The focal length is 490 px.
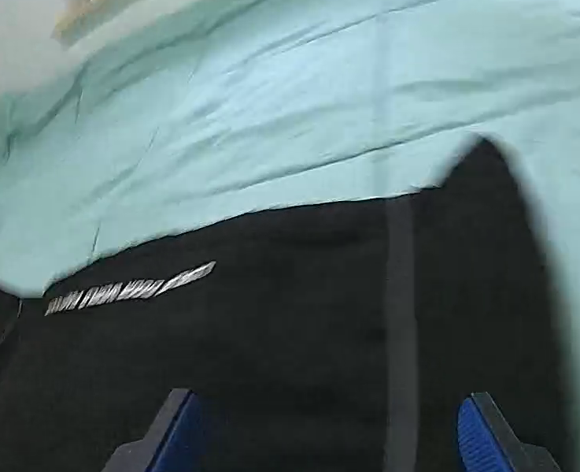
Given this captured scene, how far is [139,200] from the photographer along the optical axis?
564mm

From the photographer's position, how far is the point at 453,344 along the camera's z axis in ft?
0.624

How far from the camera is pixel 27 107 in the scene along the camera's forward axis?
109.2 cm

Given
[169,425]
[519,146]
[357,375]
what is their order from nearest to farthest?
1. [169,425]
2. [357,375]
3. [519,146]

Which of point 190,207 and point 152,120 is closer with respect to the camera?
point 190,207

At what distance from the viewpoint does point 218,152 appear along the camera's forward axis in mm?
552

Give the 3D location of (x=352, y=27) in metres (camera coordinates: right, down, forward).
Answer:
(0.083, -0.298, 0.638)

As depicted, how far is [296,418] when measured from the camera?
0.197 metres

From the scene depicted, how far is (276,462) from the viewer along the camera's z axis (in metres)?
0.185

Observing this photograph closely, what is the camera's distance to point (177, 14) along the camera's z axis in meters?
0.949

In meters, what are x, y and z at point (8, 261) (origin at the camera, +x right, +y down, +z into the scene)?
(-0.455, 0.032, 0.683)

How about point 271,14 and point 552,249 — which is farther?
point 271,14

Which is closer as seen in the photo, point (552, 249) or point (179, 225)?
point (552, 249)

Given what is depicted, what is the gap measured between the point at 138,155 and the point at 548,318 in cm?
60.1

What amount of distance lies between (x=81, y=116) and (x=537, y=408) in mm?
1065

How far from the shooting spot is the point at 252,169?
0.488 meters

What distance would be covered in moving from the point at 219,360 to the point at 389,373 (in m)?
0.086

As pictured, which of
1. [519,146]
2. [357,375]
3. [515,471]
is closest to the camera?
[515,471]

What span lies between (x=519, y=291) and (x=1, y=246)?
83.2cm

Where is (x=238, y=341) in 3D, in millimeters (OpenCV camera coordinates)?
(-26, 52, 237)

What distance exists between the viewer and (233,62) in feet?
2.456

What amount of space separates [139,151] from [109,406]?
1.615 ft

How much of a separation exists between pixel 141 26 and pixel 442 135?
0.861 metres
